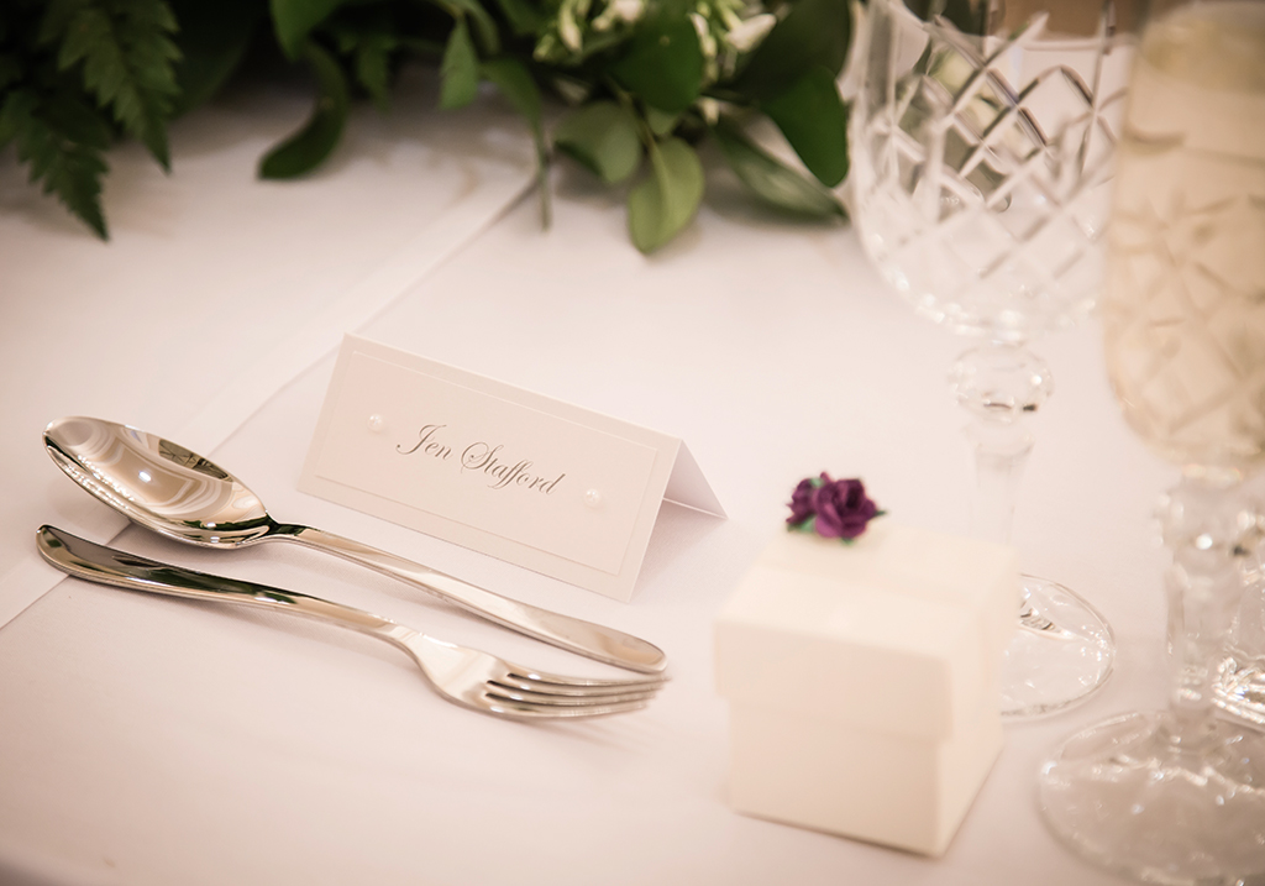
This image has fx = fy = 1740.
What's the range from the camera to the white favour box? Use a full sentence.
Seen from the camera, the white favour box lies at a depth of 38.1 centimetres.
How far back from the lens is the silver fork? Use a full sentence.
The distance between the camera and the silver fork comes out to 45.2 centimetres.
Is the surface at column 702, row 292 farther from the camera than the glass foot at column 1054, row 653, or is it the other way around? Use a full sentence.
Of the surface at column 702, row 292 and the glass foot at column 1054, row 653, the one farther from the camera is the surface at column 702, row 292.
I need the actual distance from the silver fork at column 430, row 653 to the white card with border at column 495, row 468, not the on-screen one. Use a full sentence.
The silver fork at column 430, row 653 and the white card with border at column 495, row 468 sit about 6.5 centimetres from each other.
